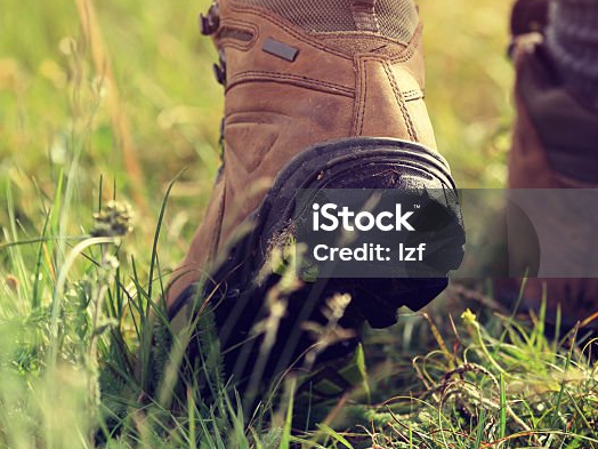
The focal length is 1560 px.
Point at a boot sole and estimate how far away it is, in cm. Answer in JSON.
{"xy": [316, 296], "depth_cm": 74.8}
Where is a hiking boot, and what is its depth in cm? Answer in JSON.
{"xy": [306, 145], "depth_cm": 79.0}
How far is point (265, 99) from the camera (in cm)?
81.5
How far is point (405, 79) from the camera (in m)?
0.804
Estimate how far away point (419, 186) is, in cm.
73.9
